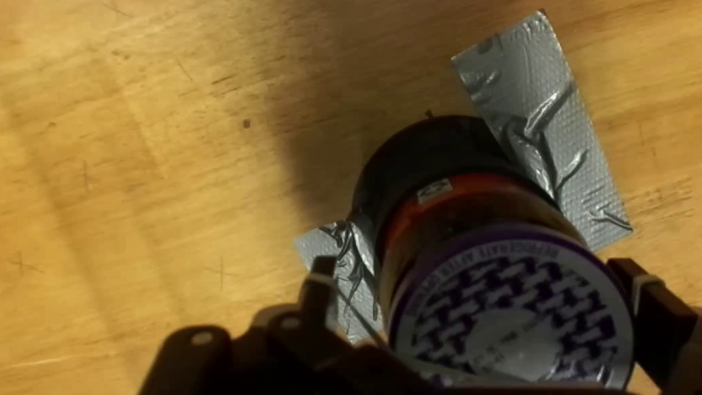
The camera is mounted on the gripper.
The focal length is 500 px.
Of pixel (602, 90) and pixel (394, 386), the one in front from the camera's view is pixel (394, 386).
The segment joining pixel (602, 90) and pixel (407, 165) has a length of 106 millimeters.
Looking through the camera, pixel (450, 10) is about 232 millimeters away.
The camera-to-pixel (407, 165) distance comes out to 220 millimeters.
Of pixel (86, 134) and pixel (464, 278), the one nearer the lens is pixel (464, 278).
